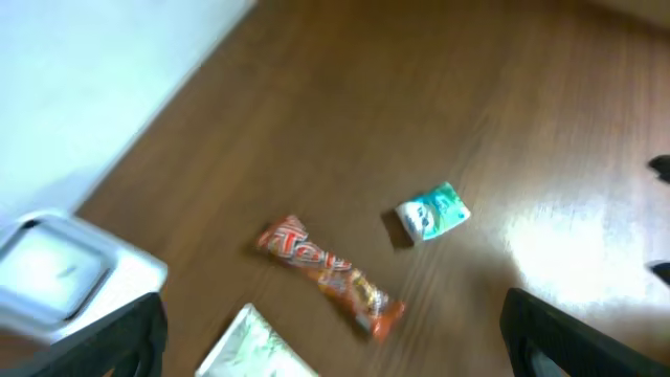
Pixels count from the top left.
Question: How far does the teal packet at x=436, y=211 sit to either side of the jaws (cm)? A rough figure will do. Write numbers in words.
Answer: Right by thirteen centimetres.

Question: Determine whether the crinkled packet at x=375, y=309 is within 50 centimetres of the end-effector fingertips.
Answer: Yes.

Question: Tell me the along-axis distance from the gripper's tips to the teal packet at x=436, y=211. (Unit: cm) A rough figure will do. Write numbers in words.
Answer: Thirty centimetres.

